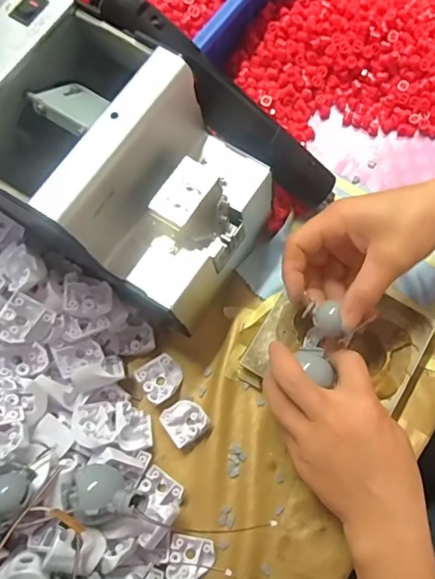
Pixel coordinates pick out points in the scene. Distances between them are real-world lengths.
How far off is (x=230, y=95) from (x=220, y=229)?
10.0 cm

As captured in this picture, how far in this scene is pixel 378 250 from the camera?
28.6 centimetres

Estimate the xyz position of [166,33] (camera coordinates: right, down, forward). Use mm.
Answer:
(-31, -168, 338)

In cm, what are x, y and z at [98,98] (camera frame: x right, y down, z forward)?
(-7.4, -12.3, 33.7)

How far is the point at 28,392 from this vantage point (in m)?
0.33

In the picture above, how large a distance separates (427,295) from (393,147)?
0.460ft

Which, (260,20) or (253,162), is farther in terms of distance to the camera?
(260,20)

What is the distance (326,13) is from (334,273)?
25.4 centimetres

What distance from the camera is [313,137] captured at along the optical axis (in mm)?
435

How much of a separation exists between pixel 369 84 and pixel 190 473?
369mm

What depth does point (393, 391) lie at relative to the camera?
1.070 feet

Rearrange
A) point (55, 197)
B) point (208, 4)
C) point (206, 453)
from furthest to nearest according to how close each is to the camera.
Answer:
1. point (208, 4)
2. point (206, 453)
3. point (55, 197)

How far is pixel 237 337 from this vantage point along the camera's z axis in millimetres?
378

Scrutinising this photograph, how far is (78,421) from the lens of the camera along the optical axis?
13.43 inches

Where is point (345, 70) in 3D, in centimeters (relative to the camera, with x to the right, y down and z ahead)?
(11.8, -19.5, 43.3)

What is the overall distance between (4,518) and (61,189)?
193mm

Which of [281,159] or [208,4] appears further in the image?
[208,4]

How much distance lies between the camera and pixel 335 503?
0.27m

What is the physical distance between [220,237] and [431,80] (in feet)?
0.83

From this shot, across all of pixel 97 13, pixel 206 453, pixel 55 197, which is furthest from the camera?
pixel 206 453

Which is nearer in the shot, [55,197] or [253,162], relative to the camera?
[55,197]

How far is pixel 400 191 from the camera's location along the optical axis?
295 mm

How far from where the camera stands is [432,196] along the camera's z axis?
0.29 m
